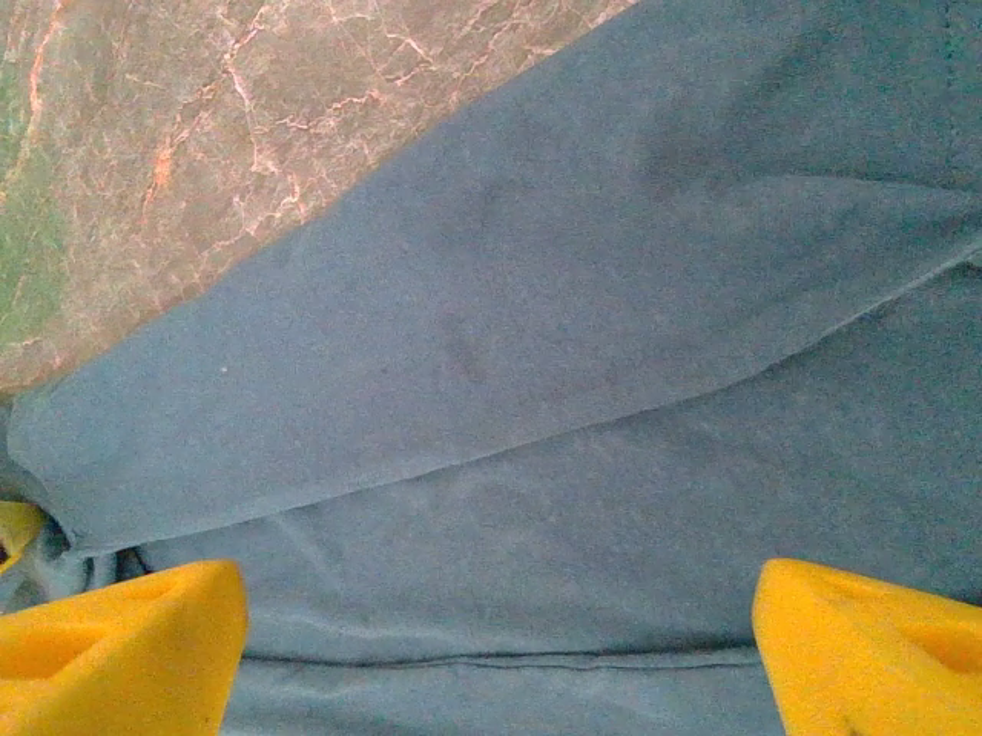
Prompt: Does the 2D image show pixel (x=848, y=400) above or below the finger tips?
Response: Pixel (x=848, y=400) appears above the finger tips in the 2D image.

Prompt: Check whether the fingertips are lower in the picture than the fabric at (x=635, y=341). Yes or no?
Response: Yes.

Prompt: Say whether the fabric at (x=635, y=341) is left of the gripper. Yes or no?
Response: no

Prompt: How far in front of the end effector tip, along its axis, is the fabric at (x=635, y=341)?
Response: 8.1 cm in the pointing direction.

